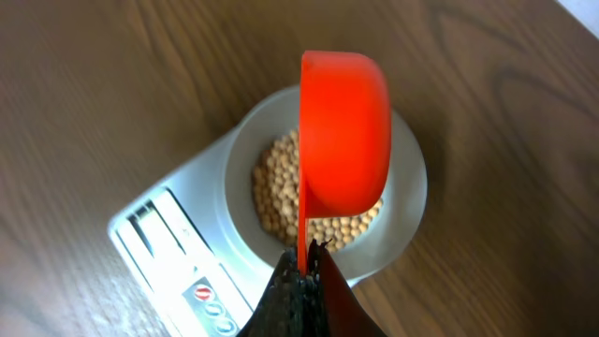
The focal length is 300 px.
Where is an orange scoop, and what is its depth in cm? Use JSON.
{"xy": [343, 101], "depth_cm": 9.1}
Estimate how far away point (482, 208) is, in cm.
26.0
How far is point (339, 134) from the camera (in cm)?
9.0
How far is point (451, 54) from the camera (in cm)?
28.8
